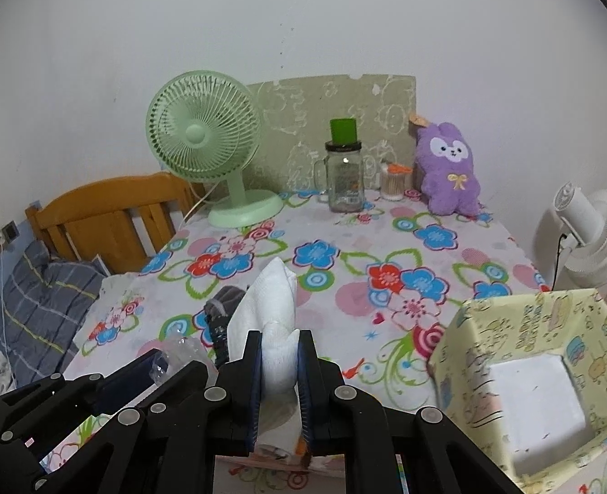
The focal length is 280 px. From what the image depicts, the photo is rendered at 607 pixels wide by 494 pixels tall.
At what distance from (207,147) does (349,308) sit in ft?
1.12

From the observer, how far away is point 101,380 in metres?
0.10

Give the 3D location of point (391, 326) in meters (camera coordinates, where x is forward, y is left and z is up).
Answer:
(0.305, -0.104, -0.090)

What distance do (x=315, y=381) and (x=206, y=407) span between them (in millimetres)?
35

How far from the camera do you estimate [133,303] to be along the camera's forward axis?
37.7cm

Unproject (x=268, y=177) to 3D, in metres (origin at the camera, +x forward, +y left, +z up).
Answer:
(0.695, 0.088, 0.178)

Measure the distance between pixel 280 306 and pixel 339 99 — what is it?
585 mm

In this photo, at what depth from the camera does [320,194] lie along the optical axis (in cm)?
66.2

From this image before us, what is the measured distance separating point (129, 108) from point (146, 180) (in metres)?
0.23

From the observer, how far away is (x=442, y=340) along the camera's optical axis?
0.22m

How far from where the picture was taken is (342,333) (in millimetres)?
304

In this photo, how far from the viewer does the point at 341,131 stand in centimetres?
49.3

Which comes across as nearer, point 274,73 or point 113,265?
point 274,73

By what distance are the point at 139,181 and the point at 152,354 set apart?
72.0 cm

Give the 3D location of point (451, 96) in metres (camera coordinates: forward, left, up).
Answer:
(0.522, -0.354, 0.356)

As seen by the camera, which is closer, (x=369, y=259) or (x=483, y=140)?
(x=369, y=259)

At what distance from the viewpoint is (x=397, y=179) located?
1.877ft

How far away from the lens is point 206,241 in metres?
0.53

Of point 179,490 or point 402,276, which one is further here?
point 402,276

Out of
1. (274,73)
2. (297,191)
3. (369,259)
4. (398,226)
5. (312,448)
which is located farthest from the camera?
(297,191)

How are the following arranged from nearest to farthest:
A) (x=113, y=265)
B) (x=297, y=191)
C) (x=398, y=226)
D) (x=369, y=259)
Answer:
(x=369, y=259)
(x=398, y=226)
(x=297, y=191)
(x=113, y=265)

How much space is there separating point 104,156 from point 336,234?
0.75 metres

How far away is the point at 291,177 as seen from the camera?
0.69 metres
